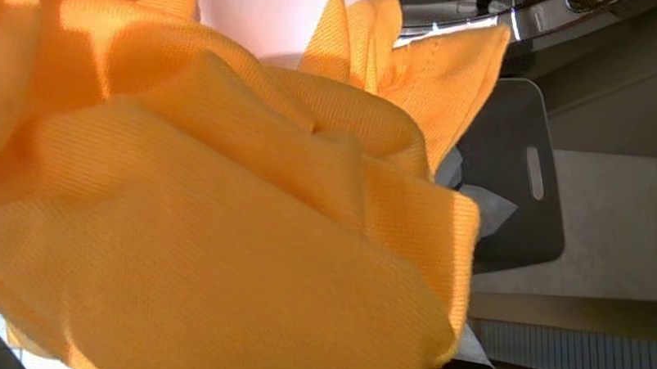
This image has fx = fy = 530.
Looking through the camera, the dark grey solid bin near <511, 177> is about 842 mm away.
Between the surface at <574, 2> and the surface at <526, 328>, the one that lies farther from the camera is the surface at <526, 328>.
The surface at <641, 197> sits 1161 mm from the camera.
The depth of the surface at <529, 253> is 798 mm.
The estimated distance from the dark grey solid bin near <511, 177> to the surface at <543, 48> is 259 mm.
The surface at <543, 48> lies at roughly 628 mm from the camera.
